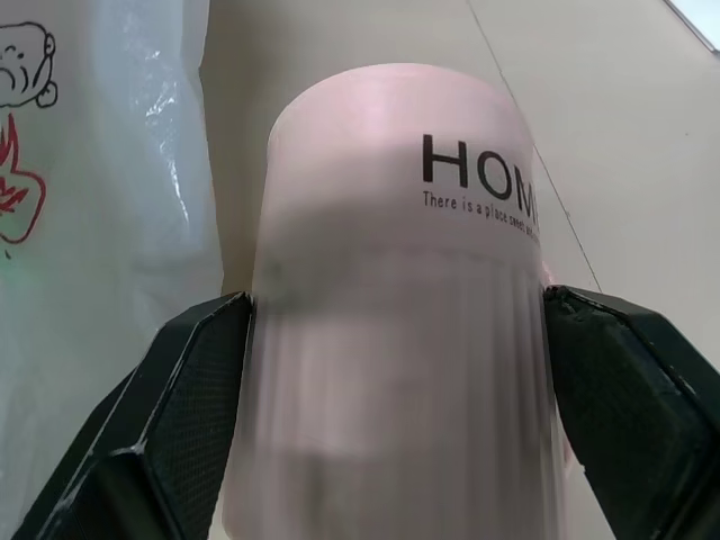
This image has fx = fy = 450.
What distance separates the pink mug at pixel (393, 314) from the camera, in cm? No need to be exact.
8 centimeters from the camera.
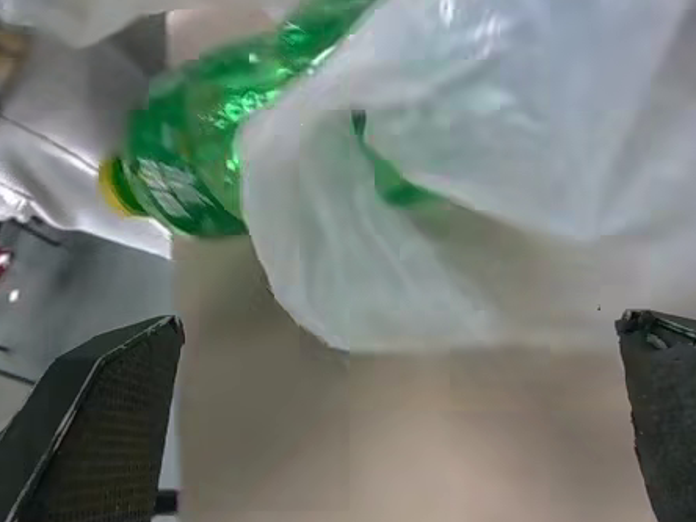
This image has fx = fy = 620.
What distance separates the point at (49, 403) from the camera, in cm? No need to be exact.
7 centimeters from the camera.
